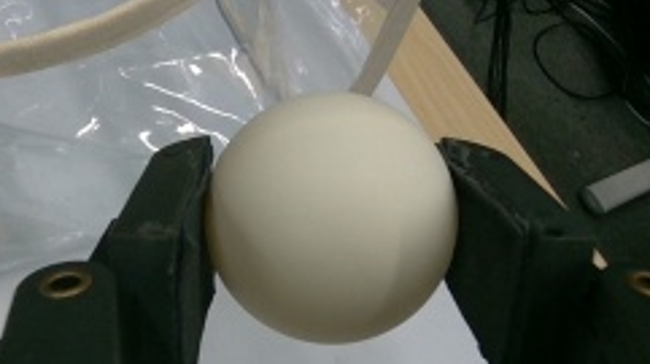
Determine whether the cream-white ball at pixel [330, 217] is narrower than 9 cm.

Yes

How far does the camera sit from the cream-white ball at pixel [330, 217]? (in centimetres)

8.2 cm

